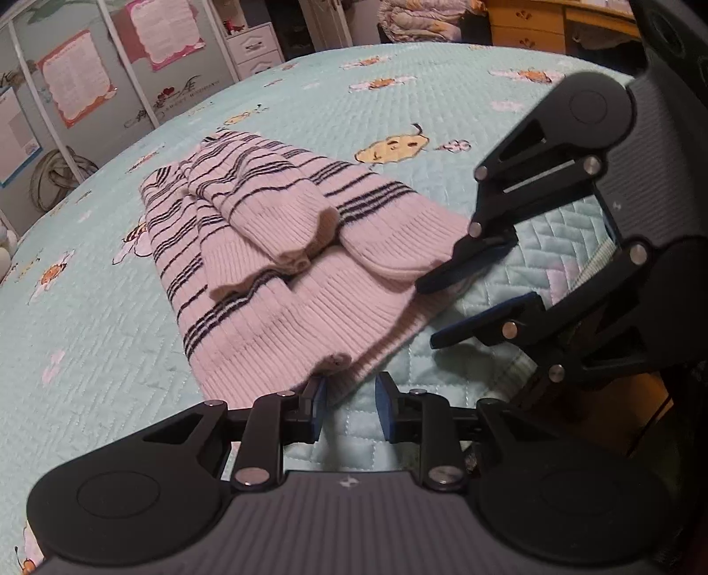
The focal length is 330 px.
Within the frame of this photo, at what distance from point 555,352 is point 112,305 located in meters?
0.39

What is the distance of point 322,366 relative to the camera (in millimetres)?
164

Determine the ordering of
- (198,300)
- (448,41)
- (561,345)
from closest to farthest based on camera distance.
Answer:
(561,345) → (198,300) → (448,41)

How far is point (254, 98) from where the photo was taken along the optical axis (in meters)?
0.86

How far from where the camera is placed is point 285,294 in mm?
204

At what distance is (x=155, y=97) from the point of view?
5.658 ft

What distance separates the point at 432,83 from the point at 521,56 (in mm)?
404

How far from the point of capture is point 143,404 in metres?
0.20

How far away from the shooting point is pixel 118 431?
185mm

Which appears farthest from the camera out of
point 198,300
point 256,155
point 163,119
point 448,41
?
point 163,119

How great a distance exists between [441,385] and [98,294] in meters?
0.40

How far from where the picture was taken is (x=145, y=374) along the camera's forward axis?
0.22 m

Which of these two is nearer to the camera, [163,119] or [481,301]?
[481,301]

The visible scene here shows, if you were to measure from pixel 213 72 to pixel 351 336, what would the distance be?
2607mm

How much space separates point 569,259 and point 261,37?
2765mm

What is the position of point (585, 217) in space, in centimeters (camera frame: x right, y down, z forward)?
(19.1, -6.7, 20.9)

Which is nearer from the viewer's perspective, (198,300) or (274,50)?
(198,300)

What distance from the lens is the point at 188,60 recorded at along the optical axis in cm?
169.5

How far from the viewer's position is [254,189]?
0.26 metres

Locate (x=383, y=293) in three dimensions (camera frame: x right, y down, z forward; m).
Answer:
(0.021, -0.004, 0.198)

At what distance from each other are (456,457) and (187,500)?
0.06m

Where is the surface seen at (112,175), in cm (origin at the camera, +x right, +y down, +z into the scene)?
(-79.8, -42.3, 84.2)

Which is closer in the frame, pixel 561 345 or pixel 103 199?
pixel 561 345
